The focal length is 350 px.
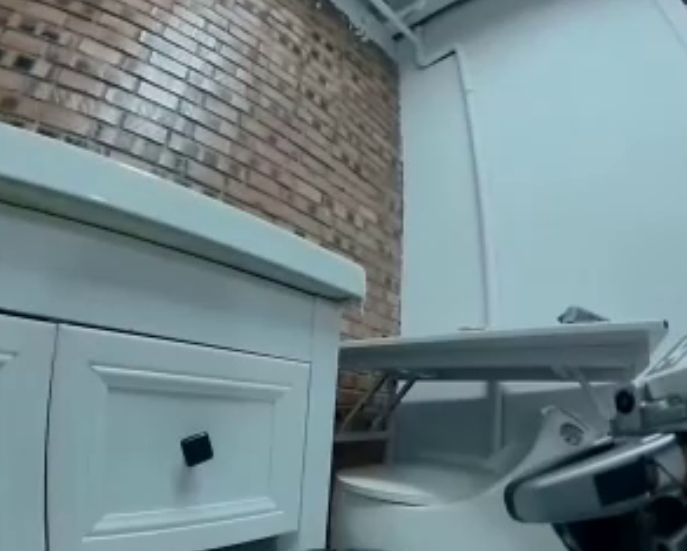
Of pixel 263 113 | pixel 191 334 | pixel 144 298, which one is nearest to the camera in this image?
pixel 144 298

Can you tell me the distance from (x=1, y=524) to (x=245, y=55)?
1.322 meters

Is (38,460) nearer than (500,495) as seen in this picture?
Yes

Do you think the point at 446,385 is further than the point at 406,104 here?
No

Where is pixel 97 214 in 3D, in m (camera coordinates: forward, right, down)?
(0.277, -0.212, -0.063)

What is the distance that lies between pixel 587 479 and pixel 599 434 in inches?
22.63

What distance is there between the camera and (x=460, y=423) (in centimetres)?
107.8

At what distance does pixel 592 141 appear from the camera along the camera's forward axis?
3.855 feet

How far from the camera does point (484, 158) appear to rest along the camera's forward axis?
1.419 m

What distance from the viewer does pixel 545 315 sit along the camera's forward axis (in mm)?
1088

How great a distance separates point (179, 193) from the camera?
1.062 feet

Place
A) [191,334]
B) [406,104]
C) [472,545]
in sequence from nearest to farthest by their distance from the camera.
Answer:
[191,334]
[472,545]
[406,104]

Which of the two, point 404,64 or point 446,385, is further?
point 404,64

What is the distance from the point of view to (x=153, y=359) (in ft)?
0.985

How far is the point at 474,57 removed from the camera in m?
1.617

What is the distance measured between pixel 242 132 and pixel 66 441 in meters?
0.987

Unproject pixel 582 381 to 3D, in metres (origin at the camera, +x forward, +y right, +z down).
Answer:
(0.647, 0.501, 0.194)

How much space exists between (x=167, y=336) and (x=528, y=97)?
1628mm

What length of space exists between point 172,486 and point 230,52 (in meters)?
1.230

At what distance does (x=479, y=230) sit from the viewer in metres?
1.336

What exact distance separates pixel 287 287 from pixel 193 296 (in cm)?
12.6

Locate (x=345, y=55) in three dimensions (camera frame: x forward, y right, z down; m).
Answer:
(1.553, 0.023, -0.996)

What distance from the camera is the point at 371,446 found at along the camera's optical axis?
1.065 metres
